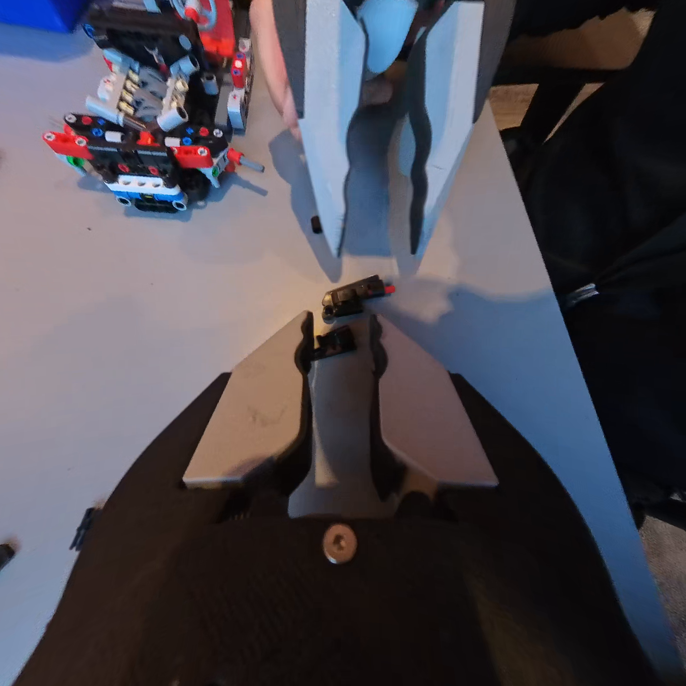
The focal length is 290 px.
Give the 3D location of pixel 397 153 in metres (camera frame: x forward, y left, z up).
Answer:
(0.215, -0.041, 0.142)

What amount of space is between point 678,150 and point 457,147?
4.90 inches

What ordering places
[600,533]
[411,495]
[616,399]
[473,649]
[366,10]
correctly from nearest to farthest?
1. [473,649]
2. [411,495]
3. [366,10]
4. [600,533]
5. [616,399]

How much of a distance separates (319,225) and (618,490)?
0.232m

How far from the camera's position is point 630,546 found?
0.154 metres

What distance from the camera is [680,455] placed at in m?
0.166

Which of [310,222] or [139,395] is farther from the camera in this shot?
[310,222]

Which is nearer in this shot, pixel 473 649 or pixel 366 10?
pixel 473 649

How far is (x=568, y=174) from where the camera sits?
209 mm

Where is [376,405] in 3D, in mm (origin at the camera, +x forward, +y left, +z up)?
(84, -10, -18)

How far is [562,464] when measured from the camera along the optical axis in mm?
163

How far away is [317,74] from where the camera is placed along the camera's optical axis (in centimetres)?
12.2

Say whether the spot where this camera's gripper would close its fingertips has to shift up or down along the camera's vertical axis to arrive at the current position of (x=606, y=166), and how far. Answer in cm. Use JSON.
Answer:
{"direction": "up", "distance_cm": 9.9}

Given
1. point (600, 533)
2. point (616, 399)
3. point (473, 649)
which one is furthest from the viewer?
point (616, 399)

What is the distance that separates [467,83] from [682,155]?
12.6cm

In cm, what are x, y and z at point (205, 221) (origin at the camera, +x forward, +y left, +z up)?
(18.4, 8.8, 7.8)

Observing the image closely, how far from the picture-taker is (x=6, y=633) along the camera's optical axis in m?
0.121

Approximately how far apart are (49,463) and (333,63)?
0.224m

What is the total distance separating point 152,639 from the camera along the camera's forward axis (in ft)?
0.131

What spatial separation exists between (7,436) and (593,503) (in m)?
0.305

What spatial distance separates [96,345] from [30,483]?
0.070 meters

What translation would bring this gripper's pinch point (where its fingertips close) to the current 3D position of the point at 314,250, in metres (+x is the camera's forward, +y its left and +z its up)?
(0.034, 0.018, 0.045)

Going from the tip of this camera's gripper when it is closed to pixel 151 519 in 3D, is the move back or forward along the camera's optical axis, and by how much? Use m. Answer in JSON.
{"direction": "back", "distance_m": 0.096}

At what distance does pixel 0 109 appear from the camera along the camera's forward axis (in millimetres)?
191

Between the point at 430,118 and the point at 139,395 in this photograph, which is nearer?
the point at 430,118

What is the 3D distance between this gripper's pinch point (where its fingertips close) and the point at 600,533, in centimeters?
18.1

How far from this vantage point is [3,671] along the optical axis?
0.117 meters
